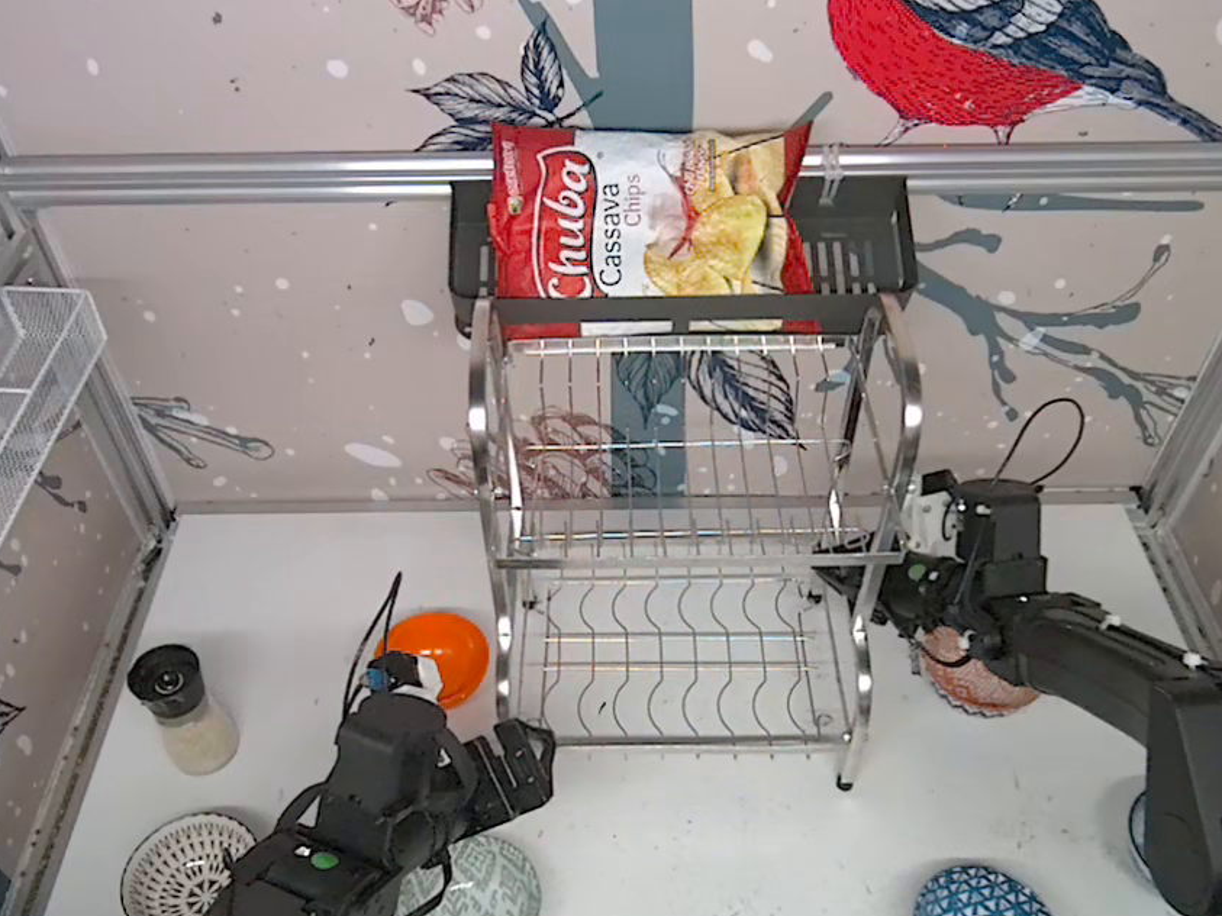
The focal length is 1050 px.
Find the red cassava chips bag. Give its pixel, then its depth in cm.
(580, 210), 90.8 cm
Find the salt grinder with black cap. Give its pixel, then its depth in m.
(170, 680), 0.948 m
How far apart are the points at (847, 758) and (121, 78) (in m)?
0.885
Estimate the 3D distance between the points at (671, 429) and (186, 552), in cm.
59.0
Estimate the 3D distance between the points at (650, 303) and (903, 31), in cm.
32.0
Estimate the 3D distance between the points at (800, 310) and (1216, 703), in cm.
50.5
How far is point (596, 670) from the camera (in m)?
1.028
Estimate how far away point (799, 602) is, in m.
1.094
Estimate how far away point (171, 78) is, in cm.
92.3
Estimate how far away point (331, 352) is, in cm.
114.1
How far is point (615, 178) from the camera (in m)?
0.886
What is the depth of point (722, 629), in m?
1.063
